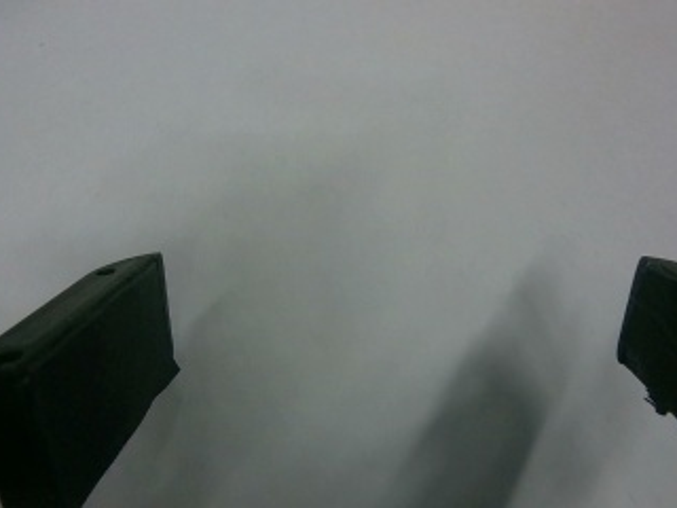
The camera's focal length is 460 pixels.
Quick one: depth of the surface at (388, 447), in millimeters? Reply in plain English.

The surface at (388, 447) has a depth from the camera of 102 millimeters.

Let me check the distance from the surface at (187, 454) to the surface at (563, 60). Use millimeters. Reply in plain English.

The distance separating the surface at (187, 454) and the surface at (563, 60) is roughly 166 millimeters.

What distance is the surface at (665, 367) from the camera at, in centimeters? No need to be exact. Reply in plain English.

From the viewpoint of this photo, the surface at (665, 367) is 8 centimeters away.

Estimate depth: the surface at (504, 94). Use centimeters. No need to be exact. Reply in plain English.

The surface at (504, 94) has a depth from the camera of 15 centimeters.

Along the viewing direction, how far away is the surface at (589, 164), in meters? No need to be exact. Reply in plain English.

The depth of the surface at (589, 164) is 0.14 meters.

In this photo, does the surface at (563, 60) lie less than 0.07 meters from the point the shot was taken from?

No

